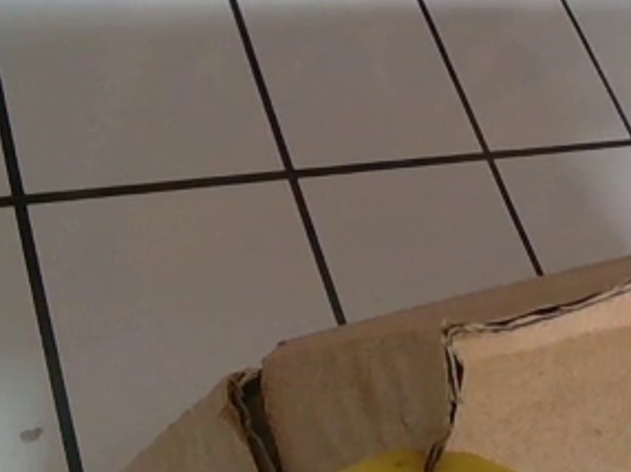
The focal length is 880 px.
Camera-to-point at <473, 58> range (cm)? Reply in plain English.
Seen from the camera, the point at <473, 58> lies at a depth of 41cm.

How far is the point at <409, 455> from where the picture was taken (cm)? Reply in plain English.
The distance from the camera to the point at <409, 455> is 9cm.

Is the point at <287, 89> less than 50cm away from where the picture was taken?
Yes

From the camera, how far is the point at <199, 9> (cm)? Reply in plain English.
The point at <199, 9> lies at roughly 36cm from the camera.

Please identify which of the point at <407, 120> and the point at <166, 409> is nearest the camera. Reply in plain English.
Of the point at <166, 409> and the point at <407, 120>, the one nearer the lens is the point at <166, 409>.

